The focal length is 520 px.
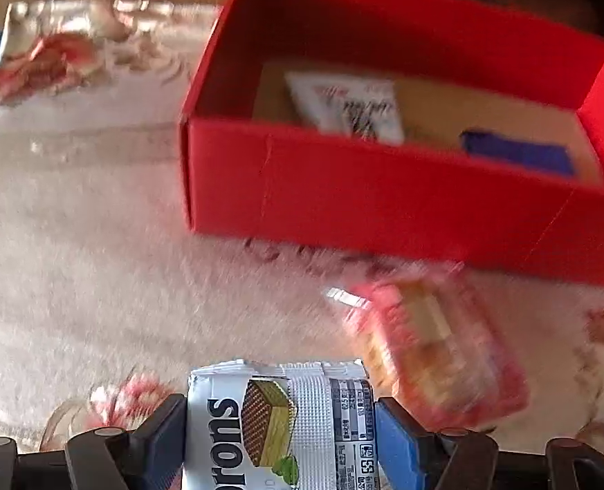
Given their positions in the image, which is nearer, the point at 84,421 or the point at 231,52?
the point at 84,421

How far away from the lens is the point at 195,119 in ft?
0.641

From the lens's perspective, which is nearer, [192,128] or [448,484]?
[448,484]

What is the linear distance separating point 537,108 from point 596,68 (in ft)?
0.203

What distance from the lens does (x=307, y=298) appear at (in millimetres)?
231

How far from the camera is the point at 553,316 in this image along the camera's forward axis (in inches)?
9.58

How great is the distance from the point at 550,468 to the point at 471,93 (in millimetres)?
327

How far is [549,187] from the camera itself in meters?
0.204

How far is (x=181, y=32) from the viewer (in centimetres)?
35.9

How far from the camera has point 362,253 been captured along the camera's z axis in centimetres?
25.1

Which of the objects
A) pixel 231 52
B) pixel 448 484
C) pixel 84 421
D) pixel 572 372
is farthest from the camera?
pixel 231 52

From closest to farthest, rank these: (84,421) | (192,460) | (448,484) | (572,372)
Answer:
(448,484) → (192,460) → (84,421) → (572,372)

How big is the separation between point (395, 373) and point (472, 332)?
0.131ft

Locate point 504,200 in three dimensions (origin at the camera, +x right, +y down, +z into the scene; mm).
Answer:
(88, -21, 213)

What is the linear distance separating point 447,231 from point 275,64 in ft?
0.613

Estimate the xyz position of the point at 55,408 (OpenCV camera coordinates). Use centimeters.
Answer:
(-9.8, 6.4, 18.2)

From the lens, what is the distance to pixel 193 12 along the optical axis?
35.6 cm

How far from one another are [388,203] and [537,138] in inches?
7.18

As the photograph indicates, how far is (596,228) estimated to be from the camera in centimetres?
22.1

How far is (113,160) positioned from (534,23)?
11.67 inches

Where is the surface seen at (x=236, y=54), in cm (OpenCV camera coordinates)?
(-3.6, -10.8, 27.6)

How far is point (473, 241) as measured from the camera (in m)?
0.237

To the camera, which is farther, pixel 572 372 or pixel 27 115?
pixel 27 115
